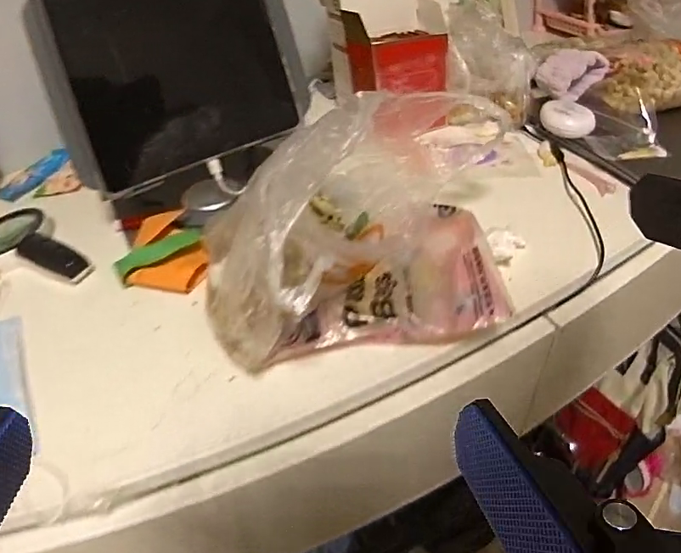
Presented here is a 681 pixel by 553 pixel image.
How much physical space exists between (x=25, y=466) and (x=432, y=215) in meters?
0.36

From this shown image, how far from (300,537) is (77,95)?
0.44 metres

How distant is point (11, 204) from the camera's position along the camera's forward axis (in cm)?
60.0

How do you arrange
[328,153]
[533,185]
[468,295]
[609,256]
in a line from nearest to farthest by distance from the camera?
[328,153], [468,295], [609,256], [533,185]

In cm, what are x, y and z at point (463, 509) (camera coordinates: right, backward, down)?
(22.2, -81.0, 39.1)

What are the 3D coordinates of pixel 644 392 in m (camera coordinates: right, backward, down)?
(0.584, -0.847, 0.215)

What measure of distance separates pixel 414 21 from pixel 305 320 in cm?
44.3

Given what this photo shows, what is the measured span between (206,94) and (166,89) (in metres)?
0.04

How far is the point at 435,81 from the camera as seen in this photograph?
2.000 feet

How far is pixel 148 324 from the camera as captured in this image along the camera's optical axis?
0.42m

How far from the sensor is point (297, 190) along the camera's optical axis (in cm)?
30.2

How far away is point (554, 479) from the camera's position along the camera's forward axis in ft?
0.28

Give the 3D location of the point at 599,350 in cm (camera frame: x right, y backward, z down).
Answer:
(27.8, -50.4, 7.8)

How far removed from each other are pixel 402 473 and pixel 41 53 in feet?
1.63

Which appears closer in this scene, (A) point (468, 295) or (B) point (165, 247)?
(A) point (468, 295)

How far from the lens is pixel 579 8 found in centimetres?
102.9

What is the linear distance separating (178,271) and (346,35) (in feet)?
1.17

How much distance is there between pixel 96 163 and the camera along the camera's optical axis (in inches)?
16.95

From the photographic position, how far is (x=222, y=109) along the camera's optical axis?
1.572ft

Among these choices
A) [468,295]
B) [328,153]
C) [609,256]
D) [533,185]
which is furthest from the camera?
[533,185]

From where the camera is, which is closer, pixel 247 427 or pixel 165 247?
pixel 247 427

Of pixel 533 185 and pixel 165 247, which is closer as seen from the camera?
pixel 165 247

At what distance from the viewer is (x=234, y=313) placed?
360mm
